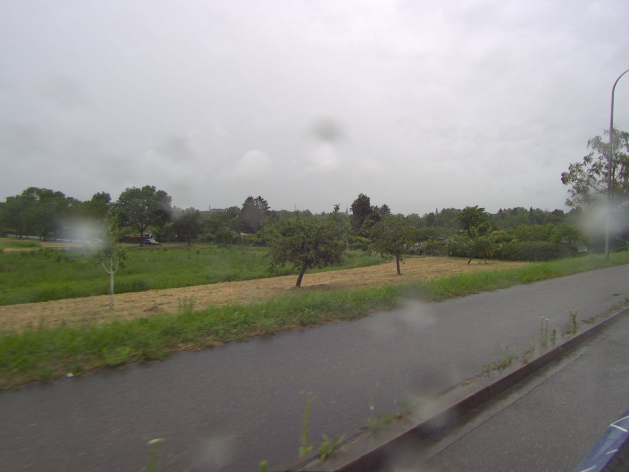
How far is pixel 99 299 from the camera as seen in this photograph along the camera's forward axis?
22.0 meters

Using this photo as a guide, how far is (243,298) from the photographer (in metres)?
19.0

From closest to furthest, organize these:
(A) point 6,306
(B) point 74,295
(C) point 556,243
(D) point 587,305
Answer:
(D) point 587,305 → (A) point 6,306 → (B) point 74,295 → (C) point 556,243

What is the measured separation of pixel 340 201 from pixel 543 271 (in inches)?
485

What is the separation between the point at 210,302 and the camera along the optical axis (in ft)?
58.4

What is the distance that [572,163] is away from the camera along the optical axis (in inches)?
1930

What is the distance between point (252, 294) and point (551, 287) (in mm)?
13814

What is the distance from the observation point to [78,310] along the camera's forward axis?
16661 mm

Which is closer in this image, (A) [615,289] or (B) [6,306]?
(A) [615,289]

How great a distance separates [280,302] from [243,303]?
5.46 feet

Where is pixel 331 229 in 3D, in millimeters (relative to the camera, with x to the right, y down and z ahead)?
(901, -314, 20941)

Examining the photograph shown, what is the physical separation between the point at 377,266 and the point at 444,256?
38.1ft

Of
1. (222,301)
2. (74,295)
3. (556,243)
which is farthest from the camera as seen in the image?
(556,243)

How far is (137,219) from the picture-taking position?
77.9 meters

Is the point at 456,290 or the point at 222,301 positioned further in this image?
the point at 222,301

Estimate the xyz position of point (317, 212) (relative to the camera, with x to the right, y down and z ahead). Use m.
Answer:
(0.16, -1.21, 21.32)

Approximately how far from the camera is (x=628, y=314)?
7.34m

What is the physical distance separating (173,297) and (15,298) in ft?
32.9

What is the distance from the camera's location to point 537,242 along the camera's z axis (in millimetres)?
43469

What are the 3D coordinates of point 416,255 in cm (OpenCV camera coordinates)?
(1312, 248, 5083)

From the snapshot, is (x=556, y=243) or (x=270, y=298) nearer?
(x=270, y=298)

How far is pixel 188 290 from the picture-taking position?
25.2 m

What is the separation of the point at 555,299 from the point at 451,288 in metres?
2.01
